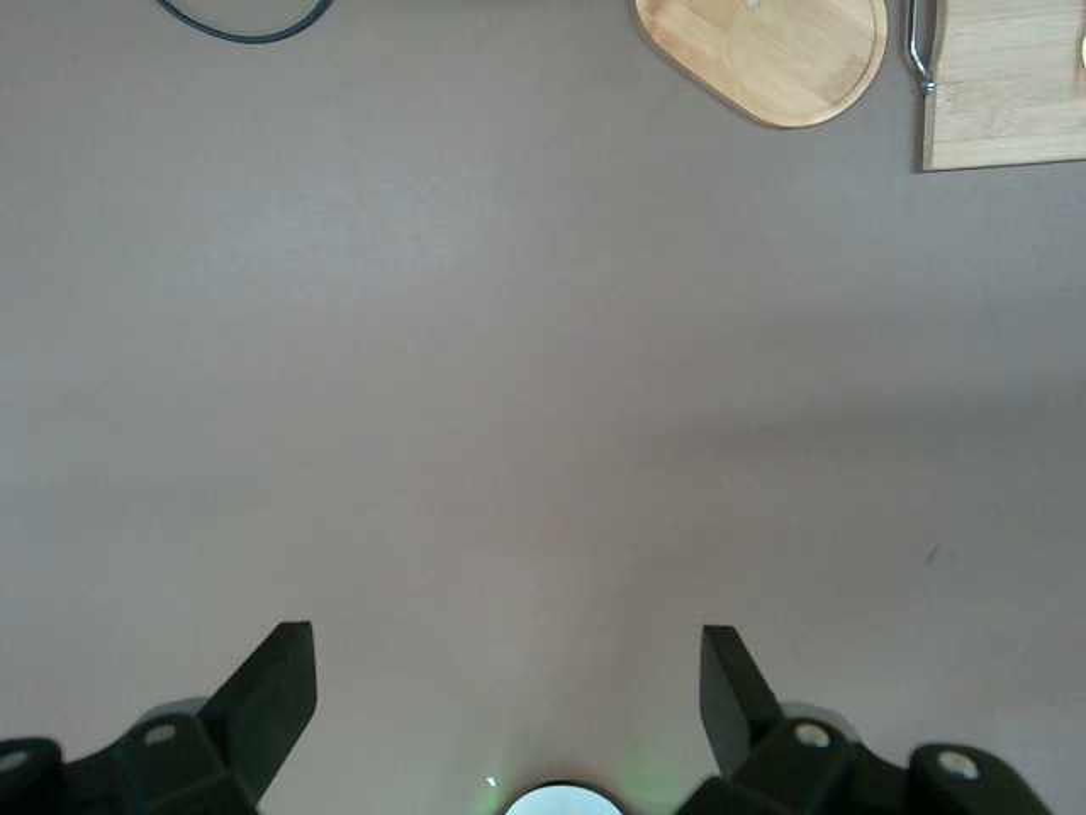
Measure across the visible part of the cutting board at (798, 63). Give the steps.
Real span ≈ 16.5 cm
Opposite edges: (679, 63), (879, 63)
Apparent span = 879 - 679 = 200 px
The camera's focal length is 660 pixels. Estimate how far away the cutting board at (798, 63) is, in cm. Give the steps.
Distance = focal length · real span / apparent span = 660 · 16.5 / 200 = 54.5 cm
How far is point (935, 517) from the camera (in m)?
0.631
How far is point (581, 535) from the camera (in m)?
0.654
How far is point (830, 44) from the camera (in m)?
0.538
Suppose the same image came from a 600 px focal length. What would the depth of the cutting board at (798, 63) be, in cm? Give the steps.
Distance = focal length · real span / apparent span = 600 · 16.5 / 200 = 49.5 cm
